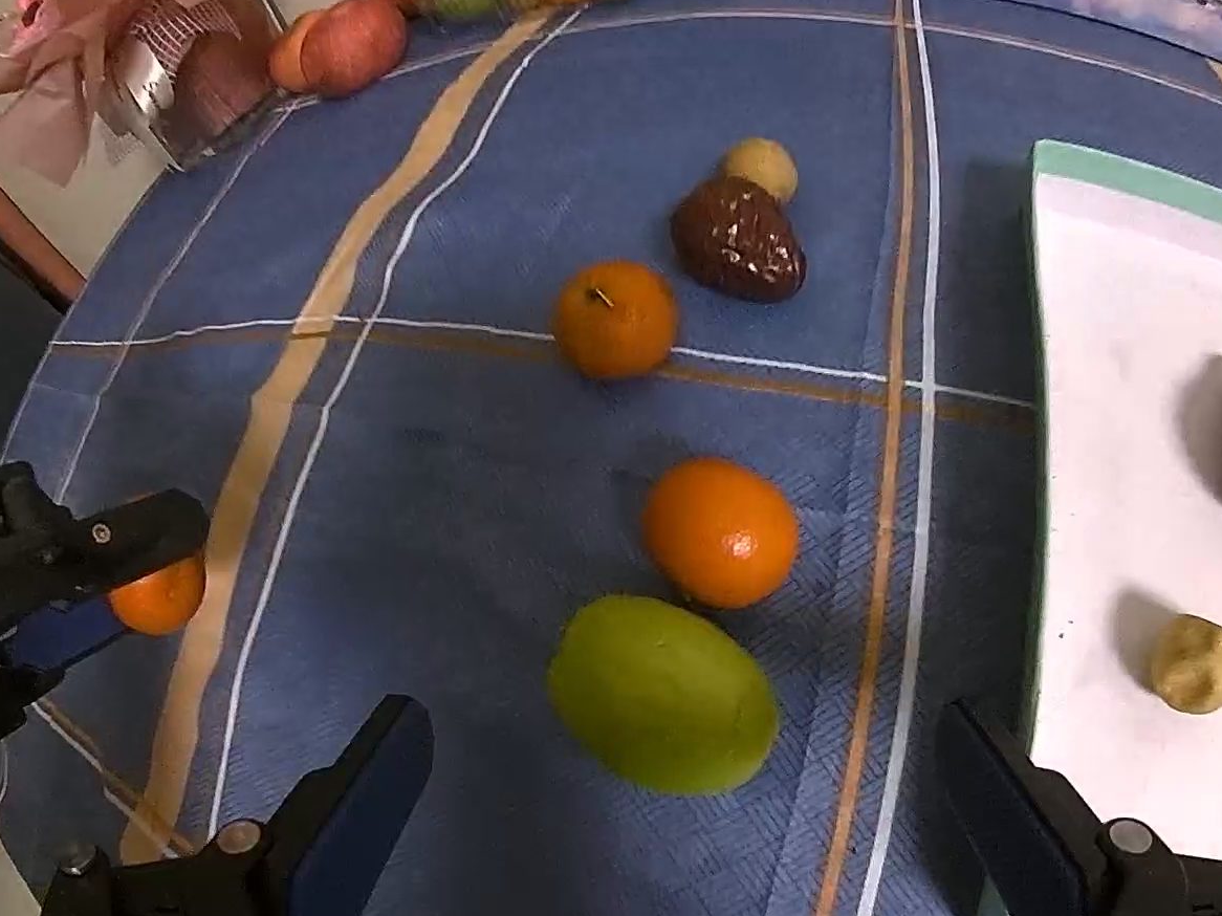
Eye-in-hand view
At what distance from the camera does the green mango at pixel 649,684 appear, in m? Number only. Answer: 0.119
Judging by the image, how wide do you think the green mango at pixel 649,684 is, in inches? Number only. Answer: 1.9
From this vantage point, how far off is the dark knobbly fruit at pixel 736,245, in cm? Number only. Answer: 17.1
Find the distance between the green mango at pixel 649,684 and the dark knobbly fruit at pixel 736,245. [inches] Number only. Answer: 4.8
